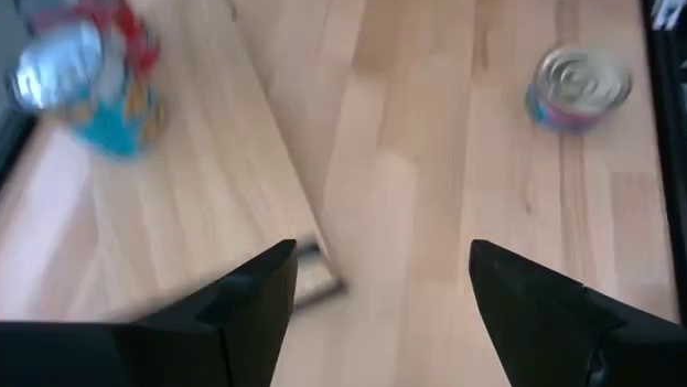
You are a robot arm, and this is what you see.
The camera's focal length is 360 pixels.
Query: Pick the farther one: point 13,290 or point 82,93. Format: JSON
Result: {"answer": "point 13,290"}
Query: In three-dimensional space, how far apart are point 364,181 and point 350,358 (mm)? Format: JSON
Result: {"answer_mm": 168}
Query: What's the camera's distance to point 632,234 (mm)? Format: JSON
Result: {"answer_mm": 326}
